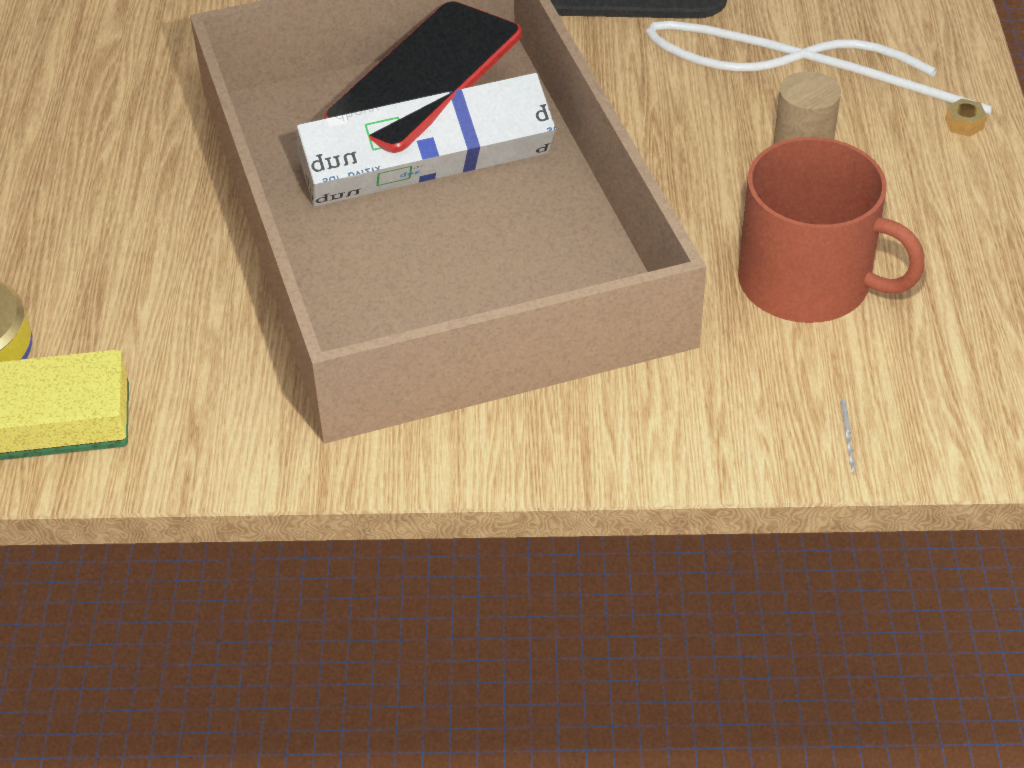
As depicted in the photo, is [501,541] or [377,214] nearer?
[377,214]

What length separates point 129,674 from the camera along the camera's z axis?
208.7cm

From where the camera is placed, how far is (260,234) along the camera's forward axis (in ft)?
4.037

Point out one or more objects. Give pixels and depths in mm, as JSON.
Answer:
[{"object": "phone", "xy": [429, 69], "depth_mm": 1330}, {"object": "nut", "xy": [965, 117], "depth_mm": 1350}]

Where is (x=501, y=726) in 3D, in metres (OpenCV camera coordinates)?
(-0.012, 0.385, 2.031)

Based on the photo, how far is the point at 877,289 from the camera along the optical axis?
3.998 ft

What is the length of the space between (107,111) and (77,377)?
31.5 cm

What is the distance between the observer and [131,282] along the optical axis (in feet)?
4.149

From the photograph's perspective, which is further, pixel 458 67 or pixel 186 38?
pixel 186 38

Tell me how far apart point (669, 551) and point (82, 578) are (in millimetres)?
711

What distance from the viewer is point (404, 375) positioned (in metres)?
1.139

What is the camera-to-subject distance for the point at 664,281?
1154 millimetres

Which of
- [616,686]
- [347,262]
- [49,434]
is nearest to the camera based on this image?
[49,434]

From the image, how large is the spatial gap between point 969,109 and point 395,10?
44.5 cm

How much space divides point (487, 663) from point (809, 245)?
102.7 cm

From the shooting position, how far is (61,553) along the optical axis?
2208mm

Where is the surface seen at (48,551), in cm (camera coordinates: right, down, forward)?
(-56.8, 20.5, 221.0)

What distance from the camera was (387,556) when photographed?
2196 mm
